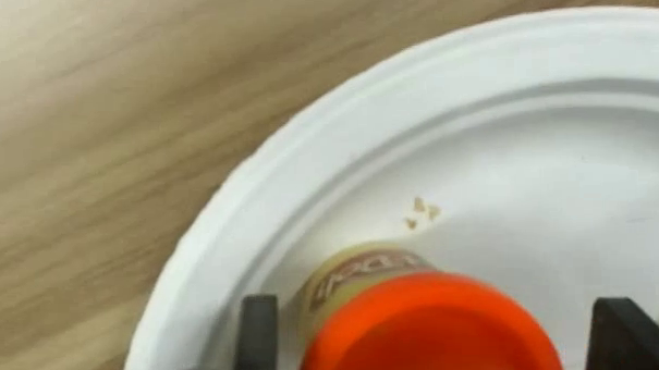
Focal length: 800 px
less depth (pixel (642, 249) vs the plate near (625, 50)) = The plate near (625, 50).
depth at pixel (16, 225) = 18 cm.
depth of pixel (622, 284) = 21 cm.
